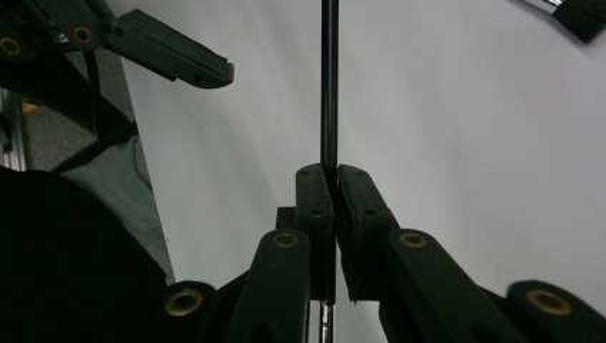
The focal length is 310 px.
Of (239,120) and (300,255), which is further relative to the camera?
(239,120)

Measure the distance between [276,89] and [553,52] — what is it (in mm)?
176

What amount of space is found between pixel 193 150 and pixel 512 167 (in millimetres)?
205

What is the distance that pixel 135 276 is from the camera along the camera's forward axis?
291mm

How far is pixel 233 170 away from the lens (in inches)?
8.38

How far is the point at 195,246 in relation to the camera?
0.676 ft

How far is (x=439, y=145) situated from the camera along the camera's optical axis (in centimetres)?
19.0

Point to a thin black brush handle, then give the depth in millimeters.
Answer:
[329, 86], 86 millimeters

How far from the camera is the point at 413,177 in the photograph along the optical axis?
189 millimetres

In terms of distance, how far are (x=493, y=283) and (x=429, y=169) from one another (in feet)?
0.233

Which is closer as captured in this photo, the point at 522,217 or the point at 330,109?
the point at 330,109

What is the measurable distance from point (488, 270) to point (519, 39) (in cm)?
14.5

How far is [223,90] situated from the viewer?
0.752 feet

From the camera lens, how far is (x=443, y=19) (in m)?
0.208

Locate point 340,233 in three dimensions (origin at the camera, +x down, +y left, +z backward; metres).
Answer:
(0.018, -0.011, -0.088)

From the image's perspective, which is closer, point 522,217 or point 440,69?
point 522,217

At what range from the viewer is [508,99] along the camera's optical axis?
18.8 cm

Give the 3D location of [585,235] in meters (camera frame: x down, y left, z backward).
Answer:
(0.034, -0.151, -0.165)
